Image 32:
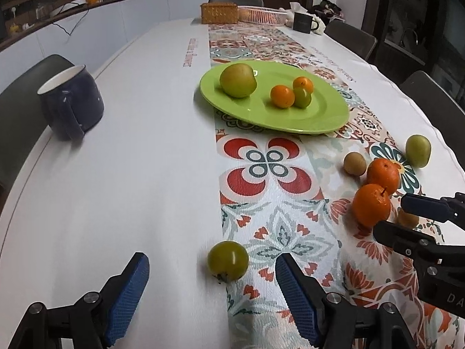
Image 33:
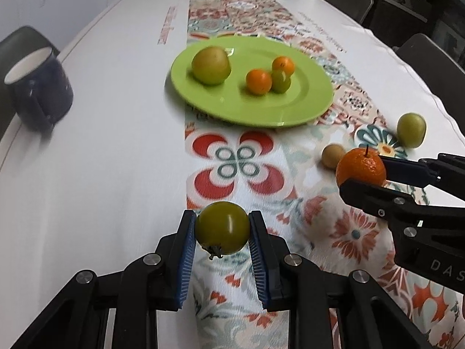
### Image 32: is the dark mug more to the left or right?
left

